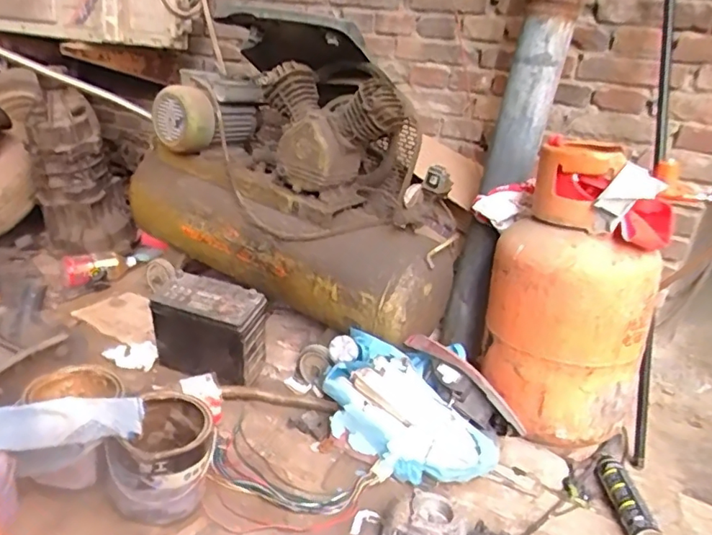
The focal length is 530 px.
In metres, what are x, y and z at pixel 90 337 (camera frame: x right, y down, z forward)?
(-0.662, 0.173, 1.274)

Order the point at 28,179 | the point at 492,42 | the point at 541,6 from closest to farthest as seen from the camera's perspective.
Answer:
the point at 541,6 → the point at 492,42 → the point at 28,179

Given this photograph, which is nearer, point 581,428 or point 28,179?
point 581,428

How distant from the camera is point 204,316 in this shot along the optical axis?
1.112 meters

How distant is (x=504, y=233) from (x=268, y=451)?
2.239ft

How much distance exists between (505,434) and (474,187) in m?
0.719

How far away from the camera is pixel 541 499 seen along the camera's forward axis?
103.4cm

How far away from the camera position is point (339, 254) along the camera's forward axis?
1.234 m

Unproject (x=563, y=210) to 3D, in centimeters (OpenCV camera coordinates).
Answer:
(38.7, -10.7, 103.2)

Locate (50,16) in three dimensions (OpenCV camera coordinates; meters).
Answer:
(-0.931, -0.764, 1.551)

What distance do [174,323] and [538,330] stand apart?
760 mm

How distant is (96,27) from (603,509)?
1.767 metres

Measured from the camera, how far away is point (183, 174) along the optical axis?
4.711ft

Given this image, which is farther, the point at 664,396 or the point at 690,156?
the point at 664,396

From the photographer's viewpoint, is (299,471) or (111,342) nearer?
(299,471)

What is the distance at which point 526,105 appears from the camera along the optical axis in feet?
4.139

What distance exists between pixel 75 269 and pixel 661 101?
1.558 meters

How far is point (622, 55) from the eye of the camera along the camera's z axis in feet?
4.053

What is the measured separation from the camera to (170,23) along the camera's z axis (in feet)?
5.438

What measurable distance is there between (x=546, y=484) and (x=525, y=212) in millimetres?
574

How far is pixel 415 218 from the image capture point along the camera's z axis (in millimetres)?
1198

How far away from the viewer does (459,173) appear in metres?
1.561

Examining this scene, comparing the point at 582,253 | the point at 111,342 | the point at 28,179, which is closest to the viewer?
the point at 582,253
